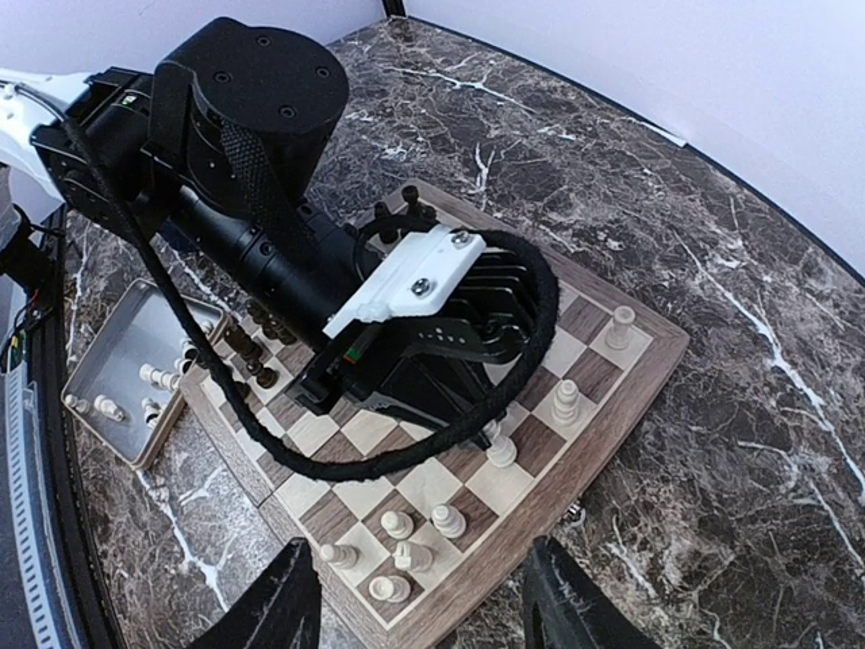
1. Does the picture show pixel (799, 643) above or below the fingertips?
below
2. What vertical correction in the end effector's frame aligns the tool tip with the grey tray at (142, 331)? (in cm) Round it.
down 10 cm
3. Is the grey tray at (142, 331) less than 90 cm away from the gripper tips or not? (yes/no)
yes
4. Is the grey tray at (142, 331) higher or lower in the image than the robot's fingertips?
higher
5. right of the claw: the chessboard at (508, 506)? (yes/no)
yes
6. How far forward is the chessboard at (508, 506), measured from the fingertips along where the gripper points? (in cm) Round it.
12 cm
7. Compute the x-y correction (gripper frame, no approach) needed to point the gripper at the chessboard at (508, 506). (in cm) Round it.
right 5 cm, down 12 cm
